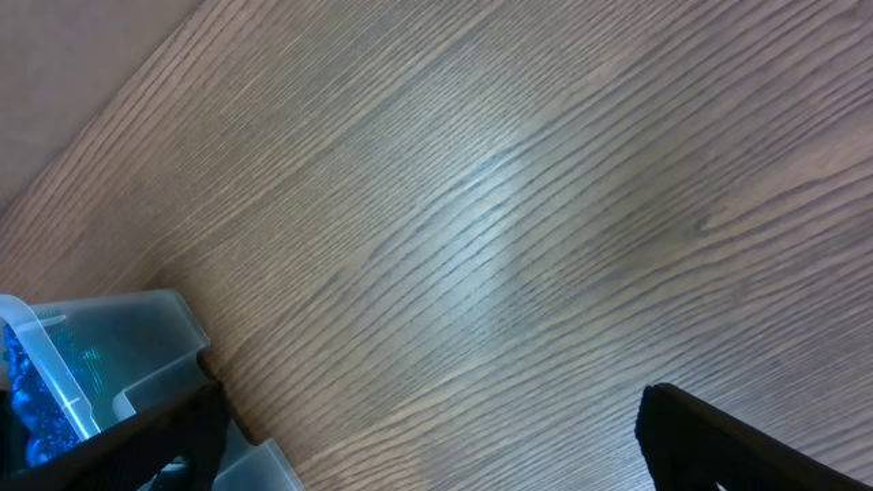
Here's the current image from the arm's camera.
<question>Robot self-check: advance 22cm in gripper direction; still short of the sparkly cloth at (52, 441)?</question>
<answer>no</answer>
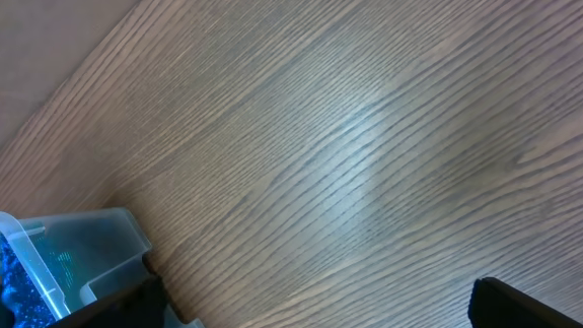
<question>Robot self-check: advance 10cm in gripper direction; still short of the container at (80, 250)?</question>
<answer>yes</answer>
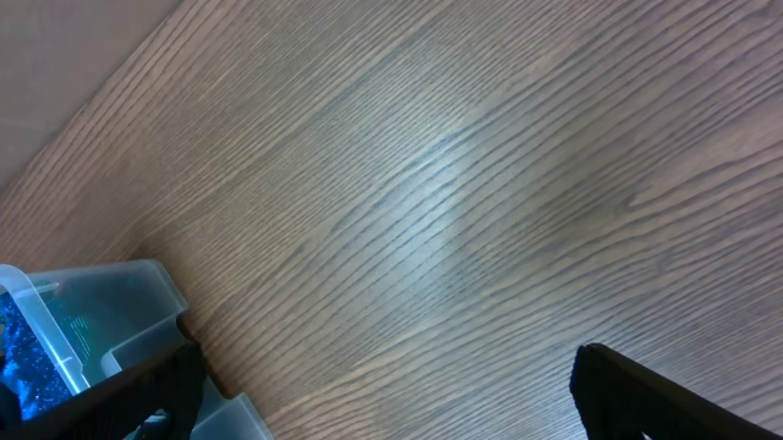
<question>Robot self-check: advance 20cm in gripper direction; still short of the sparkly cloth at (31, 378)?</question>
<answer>no</answer>
